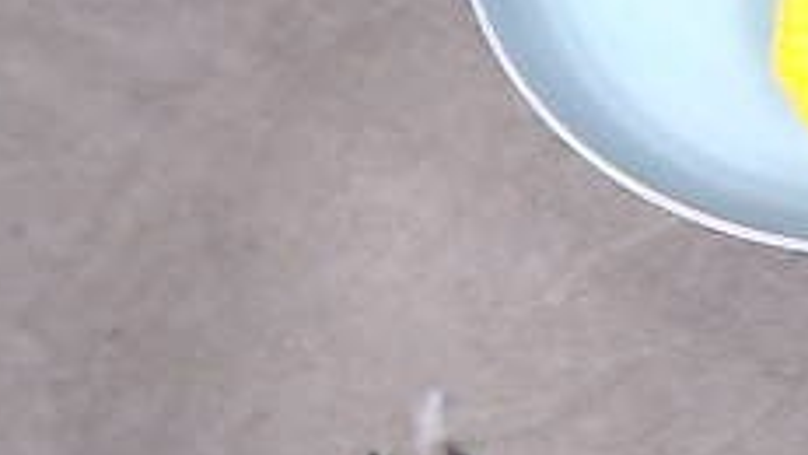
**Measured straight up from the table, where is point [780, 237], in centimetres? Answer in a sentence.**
Its height is 1.8 centimeters.

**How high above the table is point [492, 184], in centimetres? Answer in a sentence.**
It's 0.0 centimeters up.

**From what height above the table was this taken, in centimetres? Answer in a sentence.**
It's 35.3 centimeters up.

